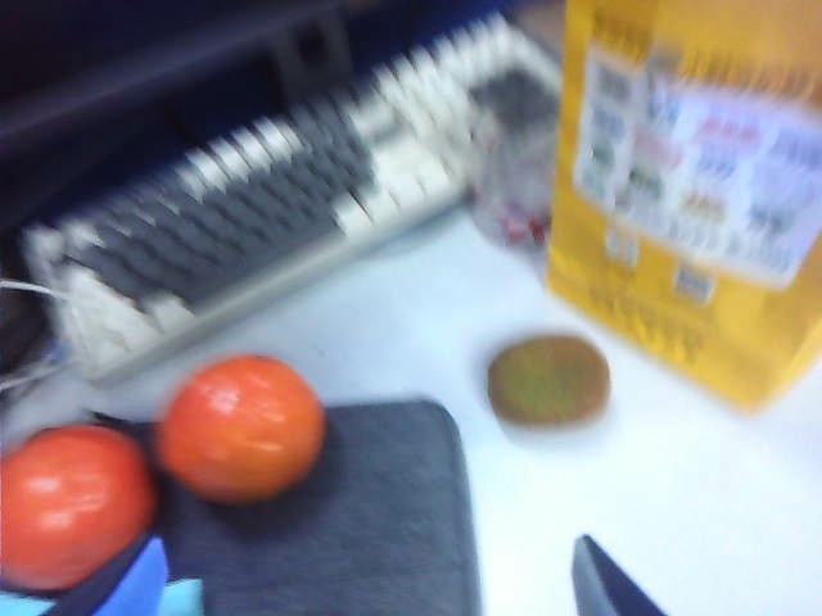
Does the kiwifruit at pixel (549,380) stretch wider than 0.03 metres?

yes

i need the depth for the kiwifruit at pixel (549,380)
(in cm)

32.3 centimetres

